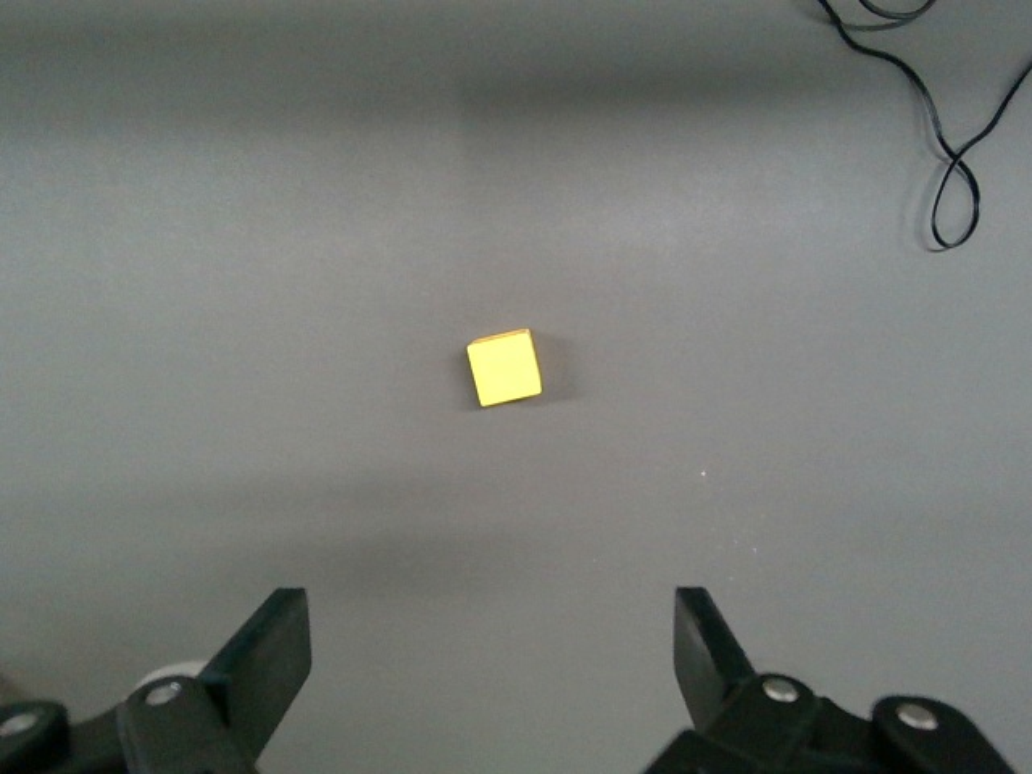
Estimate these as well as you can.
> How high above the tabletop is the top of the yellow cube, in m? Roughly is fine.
approx. 0.06 meters
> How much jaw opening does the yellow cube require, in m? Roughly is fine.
approx. 0.05 meters
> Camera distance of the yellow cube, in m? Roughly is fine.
approx. 0.49 meters
